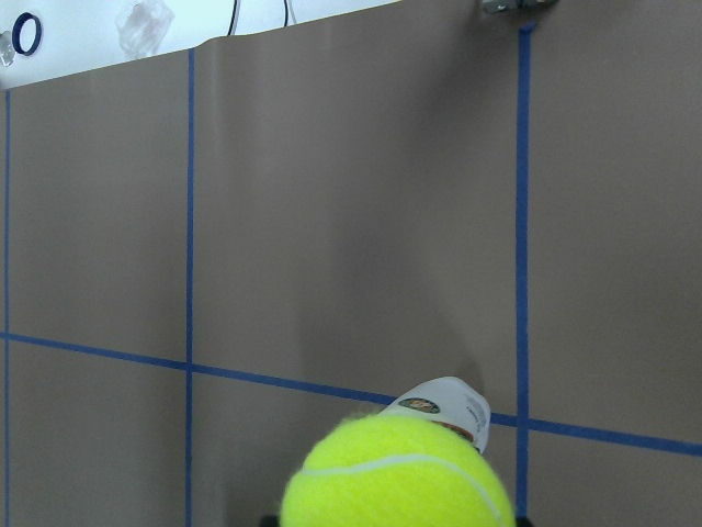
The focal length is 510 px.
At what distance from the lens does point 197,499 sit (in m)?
0.632

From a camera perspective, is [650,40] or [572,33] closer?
[650,40]

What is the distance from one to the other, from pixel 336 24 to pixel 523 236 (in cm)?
29.6

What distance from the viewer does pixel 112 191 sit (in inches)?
27.57

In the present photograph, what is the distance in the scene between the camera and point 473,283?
18.54 inches

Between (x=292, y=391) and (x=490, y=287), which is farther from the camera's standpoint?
(x=292, y=391)

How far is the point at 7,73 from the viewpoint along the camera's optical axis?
986 mm

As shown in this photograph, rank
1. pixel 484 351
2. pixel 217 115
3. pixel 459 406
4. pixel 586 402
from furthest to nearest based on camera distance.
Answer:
1. pixel 217 115
2. pixel 484 351
3. pixel 586 402
4. pixel 459 406

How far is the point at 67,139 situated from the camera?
74.6cm

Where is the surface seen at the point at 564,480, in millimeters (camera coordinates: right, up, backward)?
(184, -189, -436)

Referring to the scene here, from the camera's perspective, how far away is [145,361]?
67.3cm

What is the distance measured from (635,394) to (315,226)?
33.8 cm

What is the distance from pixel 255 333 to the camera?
589 millimetres

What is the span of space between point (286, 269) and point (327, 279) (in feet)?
0.176

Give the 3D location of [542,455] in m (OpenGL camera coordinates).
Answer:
(0.168, -0.170, -0.444)

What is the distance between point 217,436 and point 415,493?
0.535 metres

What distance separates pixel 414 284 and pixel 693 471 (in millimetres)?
270

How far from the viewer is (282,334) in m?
0.571

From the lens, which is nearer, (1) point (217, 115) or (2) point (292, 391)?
(2) point (292, 391)

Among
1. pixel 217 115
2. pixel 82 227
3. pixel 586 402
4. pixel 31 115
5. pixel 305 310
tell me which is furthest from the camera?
pixel 31 115

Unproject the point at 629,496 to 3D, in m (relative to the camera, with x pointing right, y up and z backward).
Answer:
(0.228, -0.193, -0.413)

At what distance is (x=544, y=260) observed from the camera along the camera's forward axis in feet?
1.451

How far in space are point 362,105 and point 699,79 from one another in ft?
0.953
